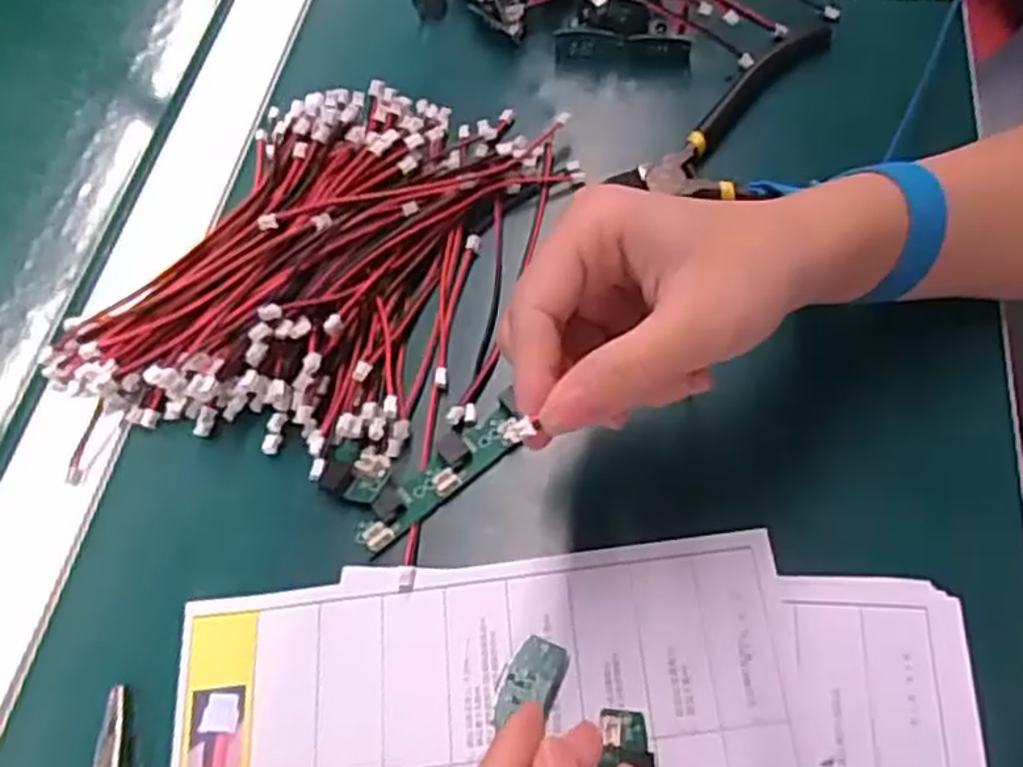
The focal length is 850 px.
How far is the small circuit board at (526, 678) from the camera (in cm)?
28.0
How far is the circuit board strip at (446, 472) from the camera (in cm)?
32.1
